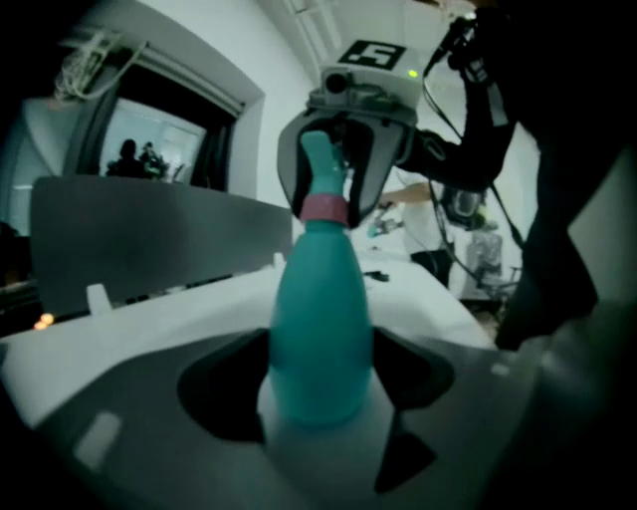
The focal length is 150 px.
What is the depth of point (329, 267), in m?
0.075
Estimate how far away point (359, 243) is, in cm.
173.9
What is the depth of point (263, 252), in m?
0.530
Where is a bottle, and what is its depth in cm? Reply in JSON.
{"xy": [319, 328], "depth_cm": 7.5}
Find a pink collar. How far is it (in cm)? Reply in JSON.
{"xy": [325, 209], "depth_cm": 8.0}
